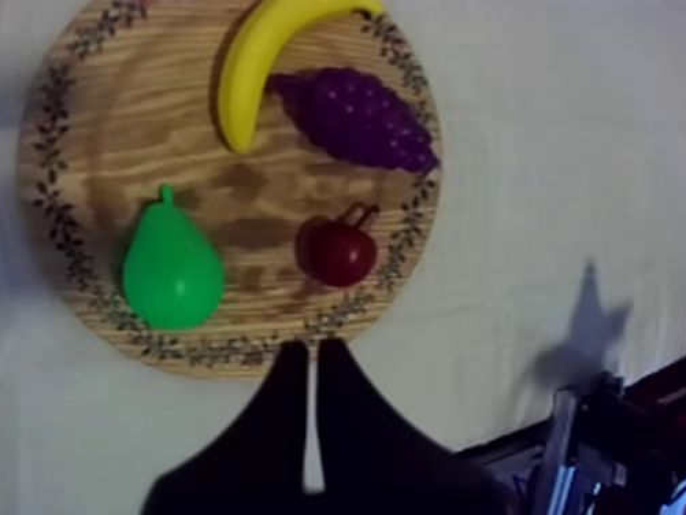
Q1. Is the pear @ <171, 267> nearer the camera than the point at <196, 382>, or is it the reverse?
A1. pear @ <171, 267>

Q2. Is the board @ <145, 122> nearer the camera than the point at <290, 174>, or is it the reverse?
A2. board @ <145, 122>

Q3. Is the point at <426, 199> nearer the camera than the point at <648, 277>, or is it the reverse?
A3. point at <426, 199>

Q4. Is the point at <567, 189> nearer the camera than the point at <151, 136>, or is it the reverse?
A4. point at <151, 136>

Q5. Give an estimate of the distance between the board @ <145, 122> and the pear @ <171, 267>. Give it in mm. Roughly is fine.
A5. 114

Q6. What is the distance between the point at <648, 277> and the point at <196, 382>, measured point to point (mm)? Roughly is fine.
A6. 590

Q7. what depth is the point at <516, 258> at
Give it in mm. Roughly is fine.
A7. 523

